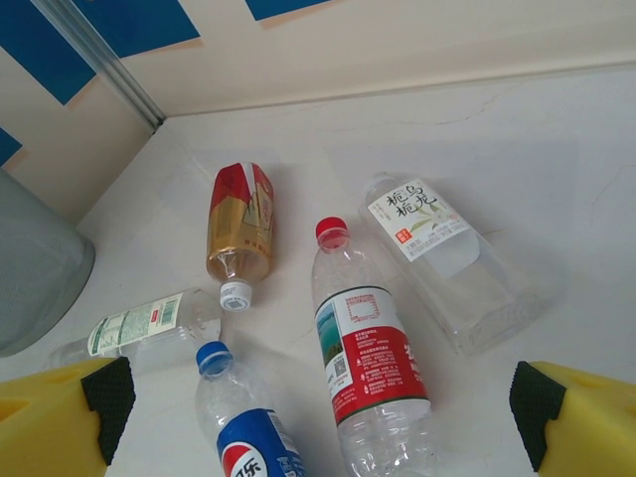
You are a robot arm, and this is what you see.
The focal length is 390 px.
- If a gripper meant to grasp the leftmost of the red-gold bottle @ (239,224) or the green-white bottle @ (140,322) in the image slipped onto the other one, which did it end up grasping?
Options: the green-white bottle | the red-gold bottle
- the red-gold bottle
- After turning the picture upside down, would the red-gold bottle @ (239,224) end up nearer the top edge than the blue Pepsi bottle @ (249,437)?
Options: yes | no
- no
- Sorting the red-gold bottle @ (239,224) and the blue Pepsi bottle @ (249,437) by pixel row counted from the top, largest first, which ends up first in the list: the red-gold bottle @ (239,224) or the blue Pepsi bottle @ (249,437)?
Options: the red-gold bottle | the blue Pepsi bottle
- the blue Pepsi bottle
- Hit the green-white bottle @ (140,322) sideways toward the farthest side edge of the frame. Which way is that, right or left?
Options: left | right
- right
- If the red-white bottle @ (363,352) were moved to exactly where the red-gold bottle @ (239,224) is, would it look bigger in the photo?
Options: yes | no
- no
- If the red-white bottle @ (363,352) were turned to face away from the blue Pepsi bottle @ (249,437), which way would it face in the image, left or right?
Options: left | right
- right
